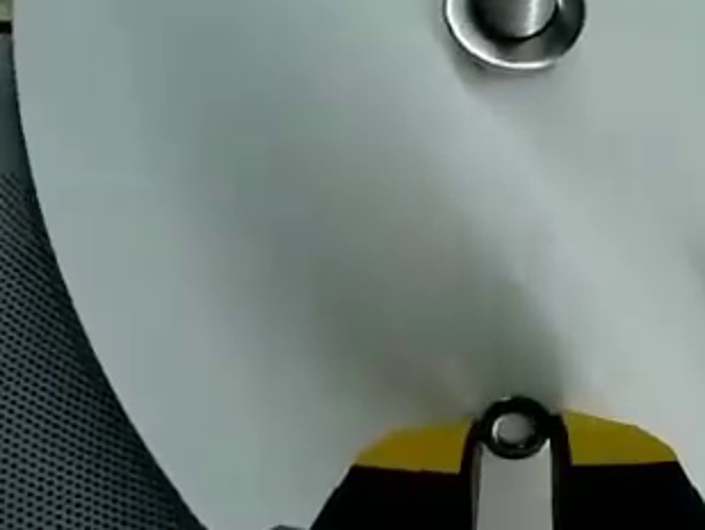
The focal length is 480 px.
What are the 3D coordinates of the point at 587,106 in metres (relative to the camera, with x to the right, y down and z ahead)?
(0.064, -0.044, 0.117)

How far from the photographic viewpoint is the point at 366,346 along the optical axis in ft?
0.45

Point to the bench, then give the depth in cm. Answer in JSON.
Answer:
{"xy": [254, 113], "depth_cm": 14.5}

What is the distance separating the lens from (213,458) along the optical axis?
153mm

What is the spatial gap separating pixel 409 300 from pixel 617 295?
0.06 meters

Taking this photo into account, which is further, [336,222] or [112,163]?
[112,163]

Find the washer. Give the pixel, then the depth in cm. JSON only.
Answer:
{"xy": [514, 432], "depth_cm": 12.5}

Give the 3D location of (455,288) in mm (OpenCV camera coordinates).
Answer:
(28, 7, 129)

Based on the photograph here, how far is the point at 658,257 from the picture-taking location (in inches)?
4.45

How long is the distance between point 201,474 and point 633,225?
6.35 inches

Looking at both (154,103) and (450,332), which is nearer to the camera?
(450,332)

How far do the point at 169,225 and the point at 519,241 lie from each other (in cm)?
11.1

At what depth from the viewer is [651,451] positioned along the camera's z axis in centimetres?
7.5

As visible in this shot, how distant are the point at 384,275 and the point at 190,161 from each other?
75 millimetres

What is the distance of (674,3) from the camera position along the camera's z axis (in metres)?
0.11

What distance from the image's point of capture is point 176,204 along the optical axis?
15.3 centimetres

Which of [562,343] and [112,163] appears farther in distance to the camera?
[112,163]

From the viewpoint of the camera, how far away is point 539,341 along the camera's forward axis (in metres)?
0.12

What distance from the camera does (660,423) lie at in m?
0.11
